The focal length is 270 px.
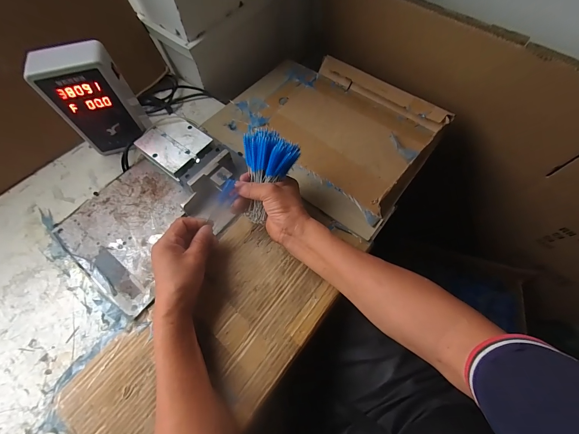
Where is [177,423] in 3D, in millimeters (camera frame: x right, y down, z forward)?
(-123, 227, 299)

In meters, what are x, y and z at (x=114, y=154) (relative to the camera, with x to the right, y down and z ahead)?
(-0.353, -0.126, 0.553)

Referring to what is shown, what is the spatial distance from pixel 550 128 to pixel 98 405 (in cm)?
85.0

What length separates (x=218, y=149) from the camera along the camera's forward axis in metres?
0.49

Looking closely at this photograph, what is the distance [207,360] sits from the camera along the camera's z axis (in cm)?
37.9

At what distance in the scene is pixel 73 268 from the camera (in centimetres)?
44.8

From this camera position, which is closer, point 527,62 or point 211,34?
point 527,62

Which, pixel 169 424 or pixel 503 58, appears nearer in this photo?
pixel 169 424

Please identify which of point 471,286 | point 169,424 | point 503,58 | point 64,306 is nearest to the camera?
point 169,424

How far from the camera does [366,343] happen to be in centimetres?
46.0

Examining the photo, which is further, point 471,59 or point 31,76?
point 471,59

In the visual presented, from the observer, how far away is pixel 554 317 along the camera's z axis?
1031 millimetres

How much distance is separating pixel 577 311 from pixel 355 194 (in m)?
1.01

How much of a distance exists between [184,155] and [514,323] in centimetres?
97.1

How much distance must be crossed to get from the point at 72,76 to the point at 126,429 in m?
0.50

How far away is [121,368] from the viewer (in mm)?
378

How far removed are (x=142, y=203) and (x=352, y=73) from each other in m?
0.52

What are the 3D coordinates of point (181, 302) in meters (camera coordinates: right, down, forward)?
(-0.138, 0.110, 0.350)

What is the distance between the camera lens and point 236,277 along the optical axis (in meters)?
0.43

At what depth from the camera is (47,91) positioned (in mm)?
415

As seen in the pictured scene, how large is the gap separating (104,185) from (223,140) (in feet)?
0.80

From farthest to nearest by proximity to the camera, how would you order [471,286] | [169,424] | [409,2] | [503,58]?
[471,286], [409,2], [503,58], [169,424]

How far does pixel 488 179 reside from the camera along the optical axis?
67.2 centimetres
